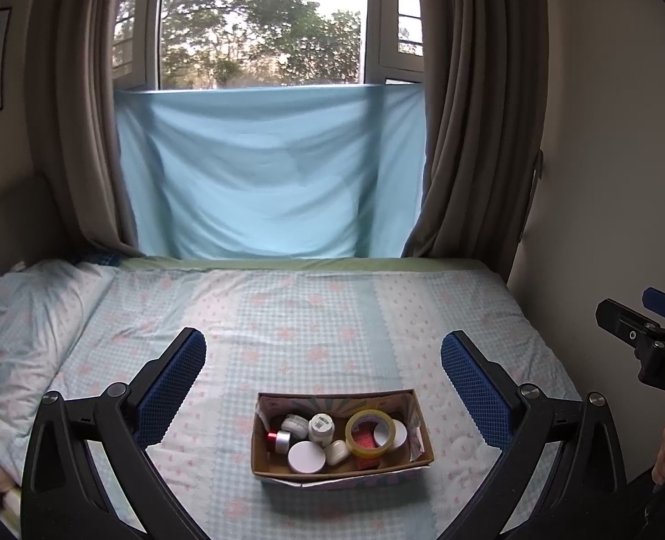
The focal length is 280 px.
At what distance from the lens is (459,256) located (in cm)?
109.9

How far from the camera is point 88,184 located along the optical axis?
0.72 meters

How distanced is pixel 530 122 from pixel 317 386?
1.12 metres

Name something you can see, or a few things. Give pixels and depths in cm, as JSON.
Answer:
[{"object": "box", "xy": [341, 469], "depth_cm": 46.0}]

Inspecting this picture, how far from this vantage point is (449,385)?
0.62 meters

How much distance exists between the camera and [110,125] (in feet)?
2.33

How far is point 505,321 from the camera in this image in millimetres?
779

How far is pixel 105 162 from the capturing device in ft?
2.48

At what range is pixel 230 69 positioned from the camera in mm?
812

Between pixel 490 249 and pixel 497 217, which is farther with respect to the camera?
pixel 490 249

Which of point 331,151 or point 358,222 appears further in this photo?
point 358,222

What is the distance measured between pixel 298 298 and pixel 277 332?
0.485 feet

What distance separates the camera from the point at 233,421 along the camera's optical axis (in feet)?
1.74

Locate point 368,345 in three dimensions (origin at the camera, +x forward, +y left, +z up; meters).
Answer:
(0.728, -0.096, -0.201)

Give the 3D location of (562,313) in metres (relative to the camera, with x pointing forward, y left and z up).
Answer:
(0.755, -0.835, -0.173)

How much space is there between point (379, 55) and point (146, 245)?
1.37 meters

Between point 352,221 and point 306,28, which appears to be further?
point 352,221

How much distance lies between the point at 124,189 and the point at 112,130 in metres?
0.27
